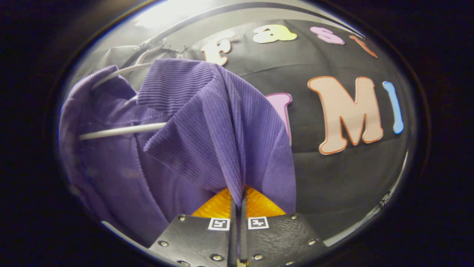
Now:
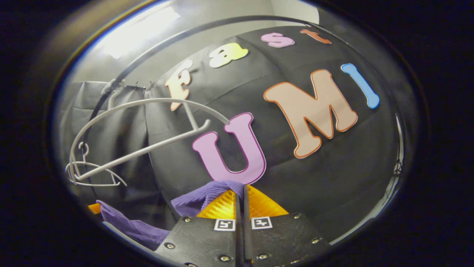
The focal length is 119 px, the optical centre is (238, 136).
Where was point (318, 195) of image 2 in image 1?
[323, 194]
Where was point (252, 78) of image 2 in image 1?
[298, 61]
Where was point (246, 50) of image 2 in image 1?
[294, 35]
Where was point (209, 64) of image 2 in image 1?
[252, 38]
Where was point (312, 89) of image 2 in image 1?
[354, 93]
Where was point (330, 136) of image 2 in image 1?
[355, 143]
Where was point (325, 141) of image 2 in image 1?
[349, 146]
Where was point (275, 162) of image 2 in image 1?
[299, 150]
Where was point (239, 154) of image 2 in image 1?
hidden
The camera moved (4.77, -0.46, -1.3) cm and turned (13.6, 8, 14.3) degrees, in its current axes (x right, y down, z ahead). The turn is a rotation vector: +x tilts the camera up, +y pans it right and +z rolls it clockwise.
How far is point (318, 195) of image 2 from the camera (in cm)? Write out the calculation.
Match in image 1: (323, 194)
Lens distortion: too large to triangulate
Depth ≈ 32.3 cm
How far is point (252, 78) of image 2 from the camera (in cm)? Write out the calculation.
Match in image 1: (298, 61)
Lens distortion: too large to triangulate
Depth ≈ 45.3 cm
